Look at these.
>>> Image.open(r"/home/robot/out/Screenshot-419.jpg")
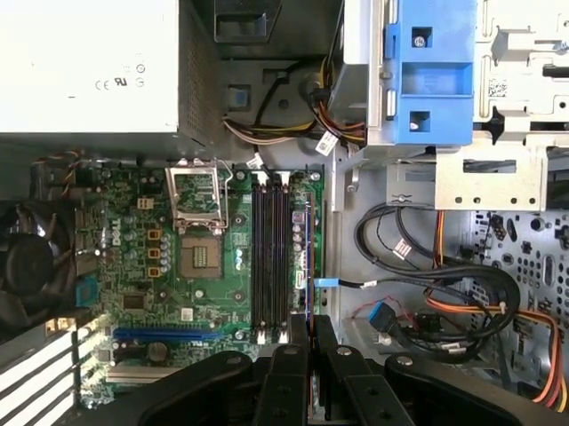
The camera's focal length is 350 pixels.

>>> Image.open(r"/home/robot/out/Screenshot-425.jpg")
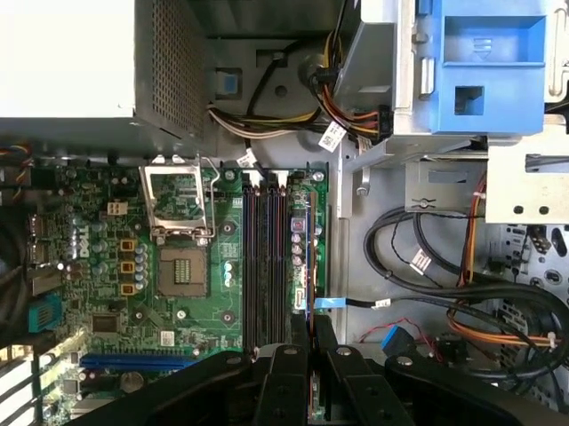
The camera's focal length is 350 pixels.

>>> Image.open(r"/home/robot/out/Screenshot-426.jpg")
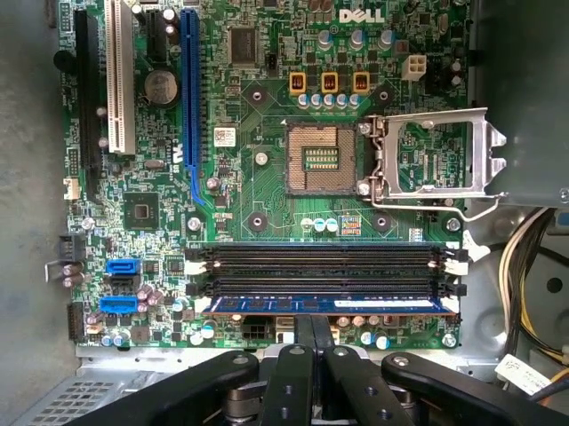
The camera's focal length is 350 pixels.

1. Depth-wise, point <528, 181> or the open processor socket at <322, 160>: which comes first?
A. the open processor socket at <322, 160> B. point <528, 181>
B
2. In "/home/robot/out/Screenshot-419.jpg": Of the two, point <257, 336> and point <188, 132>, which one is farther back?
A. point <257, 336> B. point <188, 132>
A
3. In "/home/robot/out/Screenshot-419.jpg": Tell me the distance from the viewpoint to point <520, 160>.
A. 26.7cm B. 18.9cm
B
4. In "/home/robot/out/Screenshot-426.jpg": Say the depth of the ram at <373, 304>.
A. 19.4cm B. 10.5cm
A
